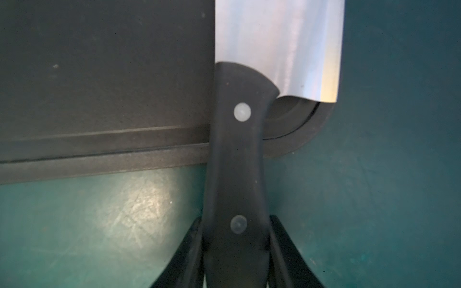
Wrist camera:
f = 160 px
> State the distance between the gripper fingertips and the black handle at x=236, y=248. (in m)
The black handle at x=236, y=248 lies roughly 0.020 m from the fingertips.
